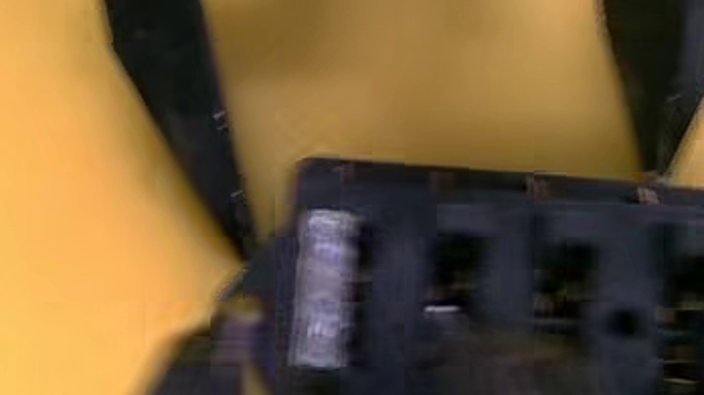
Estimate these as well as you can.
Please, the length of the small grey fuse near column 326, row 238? 24 millimeters
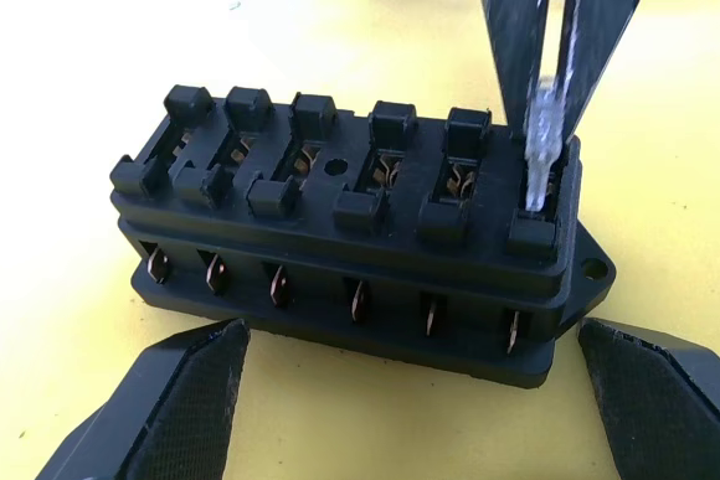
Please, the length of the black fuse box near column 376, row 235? 106 millimeters
